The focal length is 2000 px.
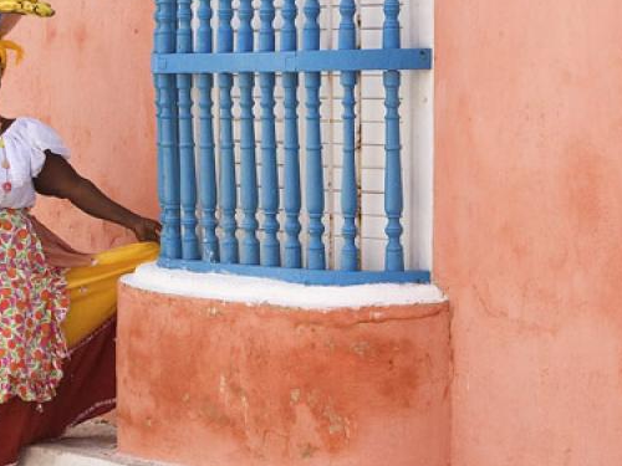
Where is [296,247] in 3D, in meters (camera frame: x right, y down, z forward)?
(-0.04, 0.04, 5.76)

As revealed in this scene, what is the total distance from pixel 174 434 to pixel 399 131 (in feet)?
3.82

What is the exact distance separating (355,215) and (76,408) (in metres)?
1.41

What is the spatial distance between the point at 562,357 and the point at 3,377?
1.90 meters

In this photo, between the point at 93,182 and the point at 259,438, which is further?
the point at 93,182

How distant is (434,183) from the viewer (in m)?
5.60

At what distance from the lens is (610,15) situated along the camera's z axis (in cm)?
506

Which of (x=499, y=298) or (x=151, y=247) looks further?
(x=151, y=247)

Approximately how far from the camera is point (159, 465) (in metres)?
5.99

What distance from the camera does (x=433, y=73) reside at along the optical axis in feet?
18.3

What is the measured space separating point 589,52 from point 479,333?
874 millimetres

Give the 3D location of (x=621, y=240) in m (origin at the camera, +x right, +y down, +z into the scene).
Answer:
(0.79, 0.02, 5.09)

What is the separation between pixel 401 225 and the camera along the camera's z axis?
562 cm

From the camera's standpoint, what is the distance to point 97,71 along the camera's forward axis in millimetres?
6844

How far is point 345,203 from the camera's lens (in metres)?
5.64

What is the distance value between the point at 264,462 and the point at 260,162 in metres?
0.88

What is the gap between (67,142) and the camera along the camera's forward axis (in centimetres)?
699

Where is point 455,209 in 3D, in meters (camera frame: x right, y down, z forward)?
(0.40, -0.07, 5.55)

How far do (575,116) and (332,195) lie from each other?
88 cm

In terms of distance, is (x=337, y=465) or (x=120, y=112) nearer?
(x=337, y=465)

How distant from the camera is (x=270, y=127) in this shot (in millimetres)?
5762
